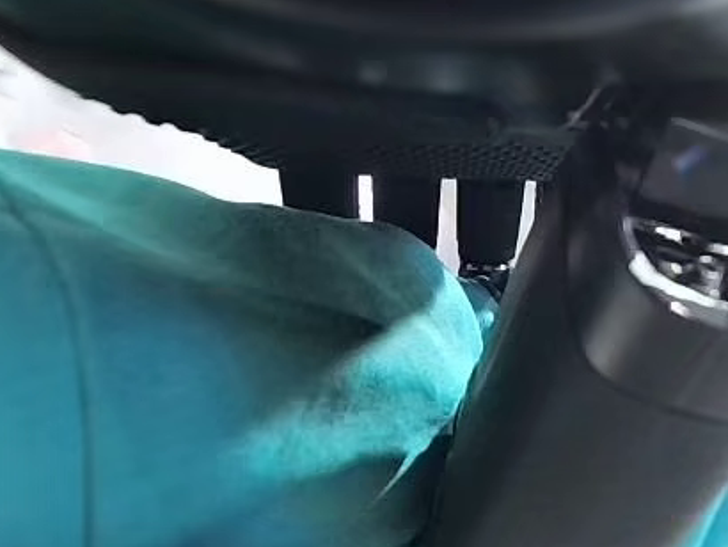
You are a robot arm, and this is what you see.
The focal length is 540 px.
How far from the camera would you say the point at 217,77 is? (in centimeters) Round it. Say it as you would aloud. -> seven centimetres
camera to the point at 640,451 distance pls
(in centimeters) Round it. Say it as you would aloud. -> six centimetres
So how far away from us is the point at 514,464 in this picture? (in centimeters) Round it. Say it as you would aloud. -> seven centimetres
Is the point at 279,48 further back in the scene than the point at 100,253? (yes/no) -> no
